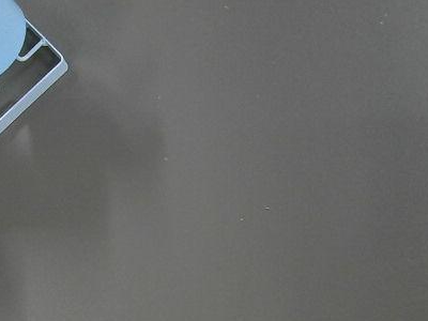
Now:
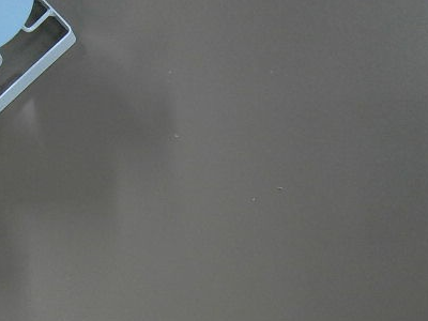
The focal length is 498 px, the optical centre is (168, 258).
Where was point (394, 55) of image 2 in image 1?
[375, 78]
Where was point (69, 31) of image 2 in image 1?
[61, 60]
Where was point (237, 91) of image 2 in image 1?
[224, 115]
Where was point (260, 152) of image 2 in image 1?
[247, 173]
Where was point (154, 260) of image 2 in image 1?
[146, 279]
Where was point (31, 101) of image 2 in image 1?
[26, 126]
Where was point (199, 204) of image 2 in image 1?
[189, 225]
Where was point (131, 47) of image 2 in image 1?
[121, 74]
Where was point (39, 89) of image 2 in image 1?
[33, 115]
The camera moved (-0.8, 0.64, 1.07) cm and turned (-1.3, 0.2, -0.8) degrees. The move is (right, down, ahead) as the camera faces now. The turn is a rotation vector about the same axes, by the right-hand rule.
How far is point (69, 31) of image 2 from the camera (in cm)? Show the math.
Same point in image 1: (61, 60)
Lens distortion: small
Without the rotation = (61, 60) rotated by (1.3, -0.2, 0.8) degrees = (61, 45)
Disparity in y = 45 - 31 = 14 px
Pixels from centre = 45 - 258 = -213 px
Depth = (focal length * move down - pixels from centre * move ahead) / disparity = (498 * 0.64 - (-213) * 1.07) / 14 = (318.72 - (-227.91)) / 14 = 546.63 / 14 = 39.0 cm
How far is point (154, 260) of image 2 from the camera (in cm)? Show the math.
Same point in image 1: (146, 279)
Lens distortion: small
Without the rotation = (146, 279) rotated by (1.3, -0.2, 0.8) degrees = (144, 267)
Disparity in x = 144 - 154 = -10 px
Pixels from centre = 144 - 168 = -24 px
Depth = (focal length * move right - pixels from centre * move ahead) / disparity = (498 * (-0.8) - (-24) * 1.07) / (-10) = (-398.4 - (-25.68)) / (-10) = -372.72 / (-10) = 37.3 cm
